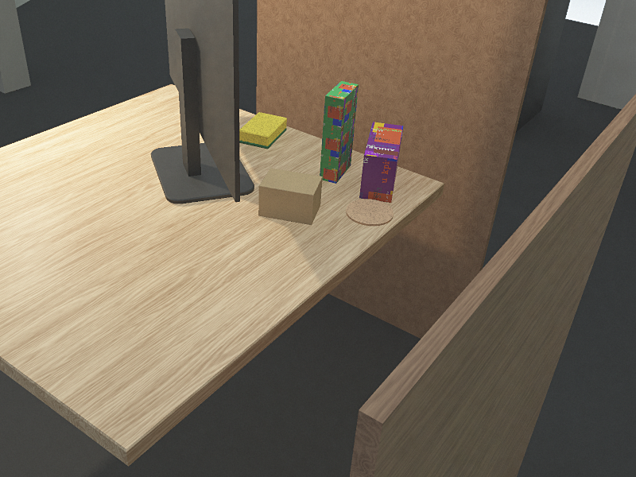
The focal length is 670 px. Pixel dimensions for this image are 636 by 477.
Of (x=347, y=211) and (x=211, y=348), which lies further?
(x=347, y=211)

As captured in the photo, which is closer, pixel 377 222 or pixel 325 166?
pixel 377 222

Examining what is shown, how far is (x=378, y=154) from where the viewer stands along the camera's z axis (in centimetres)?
124.2

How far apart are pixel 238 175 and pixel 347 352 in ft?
3.567

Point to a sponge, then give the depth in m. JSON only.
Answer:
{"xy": [262, 130], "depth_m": 1.444}

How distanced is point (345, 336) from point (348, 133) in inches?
35.70

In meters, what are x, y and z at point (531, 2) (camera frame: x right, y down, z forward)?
(0.463, -0.511, 1.454)

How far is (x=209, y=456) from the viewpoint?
1.678 m

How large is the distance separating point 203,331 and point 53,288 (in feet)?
0.823

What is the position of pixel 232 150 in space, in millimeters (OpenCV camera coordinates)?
(-131, -135, 1030)

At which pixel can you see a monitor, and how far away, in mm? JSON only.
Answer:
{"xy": [203, 103], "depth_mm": 1184}

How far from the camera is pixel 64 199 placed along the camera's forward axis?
4.027 ft

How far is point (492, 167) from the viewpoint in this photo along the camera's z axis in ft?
5.517

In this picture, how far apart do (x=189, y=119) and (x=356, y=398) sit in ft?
3.206

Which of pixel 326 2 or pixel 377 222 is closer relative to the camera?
pixel 377 222

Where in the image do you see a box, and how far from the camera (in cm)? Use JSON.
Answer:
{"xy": [289, 195], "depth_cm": 118.0}

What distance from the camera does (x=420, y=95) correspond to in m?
1.711

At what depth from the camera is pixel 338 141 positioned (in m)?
1.281

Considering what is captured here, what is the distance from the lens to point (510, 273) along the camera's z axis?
649 millimetres

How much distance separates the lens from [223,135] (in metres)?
1.072
